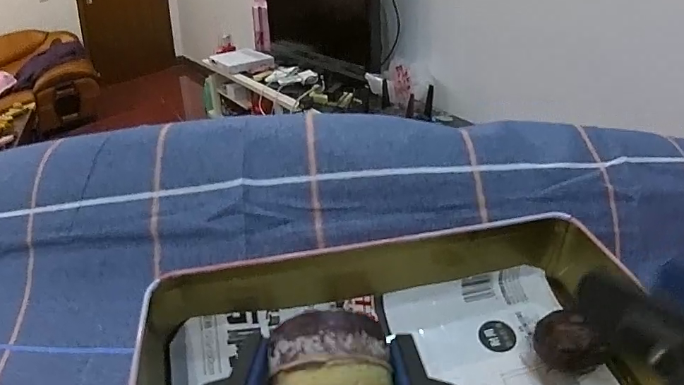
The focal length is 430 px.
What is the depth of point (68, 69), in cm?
254.3
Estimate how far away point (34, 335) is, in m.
0.196
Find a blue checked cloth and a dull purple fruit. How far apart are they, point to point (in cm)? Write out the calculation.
Blue checked cloth: at (16, 266), depth ≈ 22.2 cm
Dull purple fruit: at (330, 368), depth ≈ 9.8 cm
Offset in the image plane ≈ 19.8 cm
Depth offset = 22.2 - 9.8 = 12.4 cm
Total distance = sqrt(offset in the image plane^2 + depth offset^2) = sqrt(19.8^2 + 12.4^2) = 23.4 cm
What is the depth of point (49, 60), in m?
2.625
